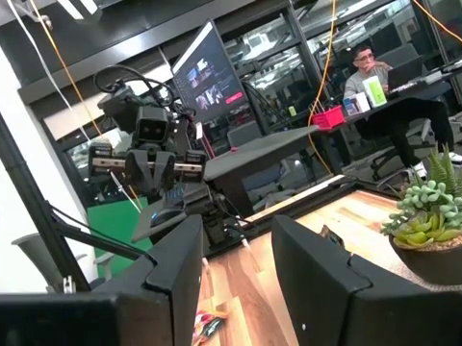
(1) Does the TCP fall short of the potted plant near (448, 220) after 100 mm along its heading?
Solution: yes
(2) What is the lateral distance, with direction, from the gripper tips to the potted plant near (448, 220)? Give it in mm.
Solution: right: 242
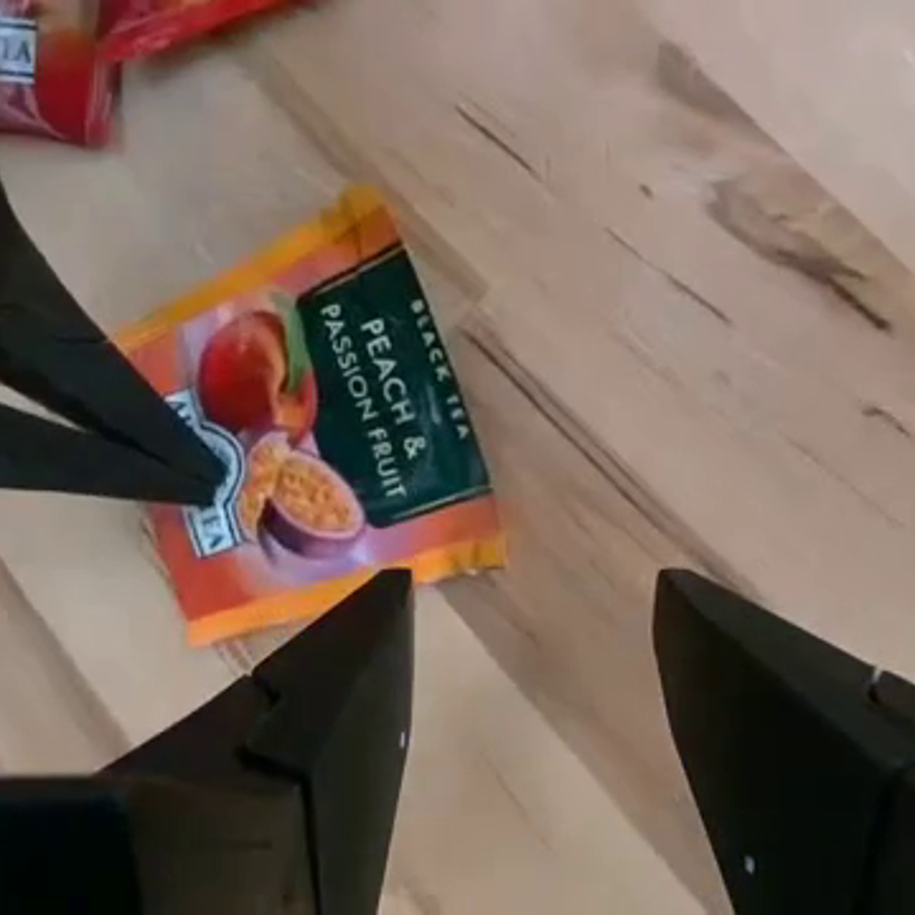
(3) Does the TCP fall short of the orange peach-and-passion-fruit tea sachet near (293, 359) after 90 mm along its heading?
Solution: no
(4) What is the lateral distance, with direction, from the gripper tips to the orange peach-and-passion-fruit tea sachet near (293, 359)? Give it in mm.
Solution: left: 42
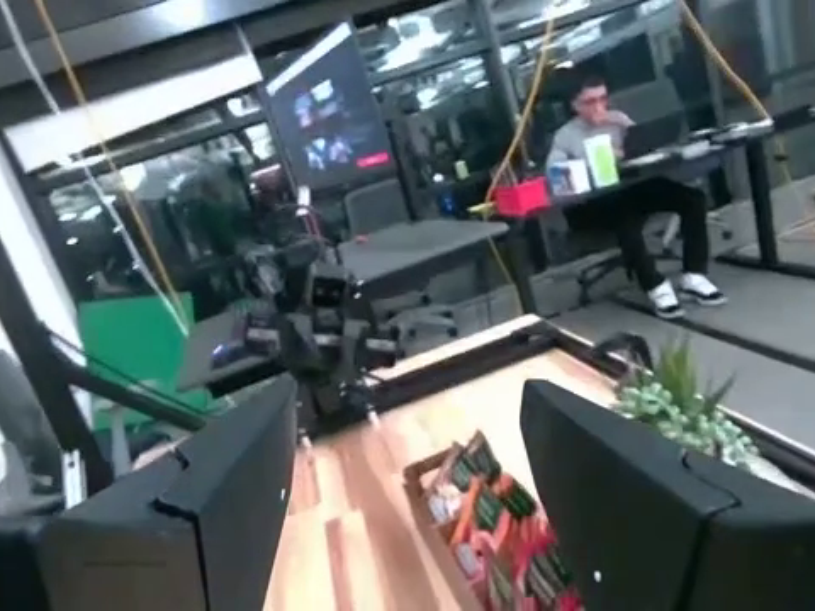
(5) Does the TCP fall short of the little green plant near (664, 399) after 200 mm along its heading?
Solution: yes
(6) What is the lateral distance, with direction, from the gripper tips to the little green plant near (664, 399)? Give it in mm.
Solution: right: 227
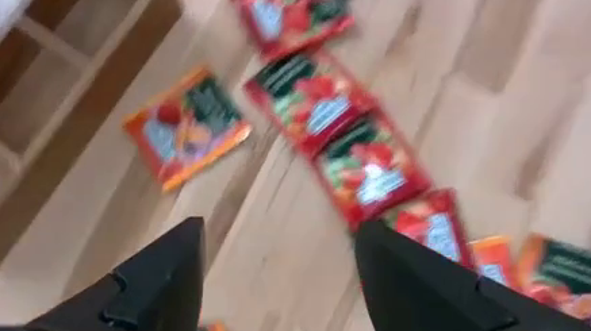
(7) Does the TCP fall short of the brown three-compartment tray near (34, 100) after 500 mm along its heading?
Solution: no
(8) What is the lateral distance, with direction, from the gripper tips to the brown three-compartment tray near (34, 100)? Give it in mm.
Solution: left: 170
